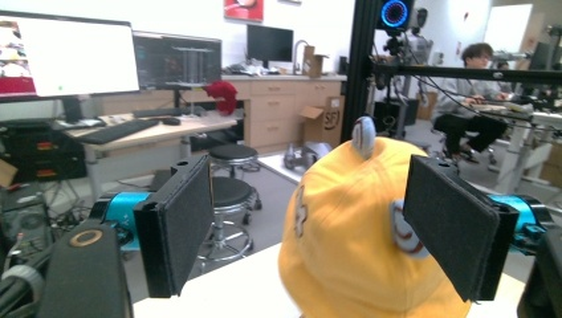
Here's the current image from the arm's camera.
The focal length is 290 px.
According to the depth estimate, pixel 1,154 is 2.12 m from the camera.
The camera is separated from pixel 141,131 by 1.41 m.
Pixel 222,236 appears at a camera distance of 1.46 m.
